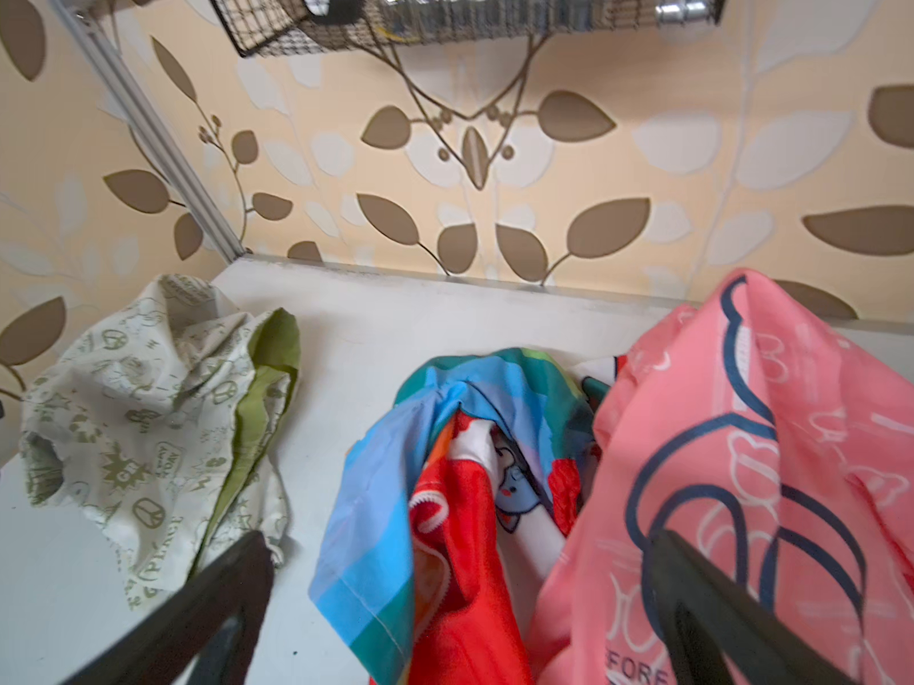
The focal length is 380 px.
Ignoring sideways offset, the pink cloth at (796,460) is ahead of the fingertips along the gripper's pointing direction by 4 inches.
To line the gripper up with the pink cloth at (796,460), it needs to move 7 inches to the right.
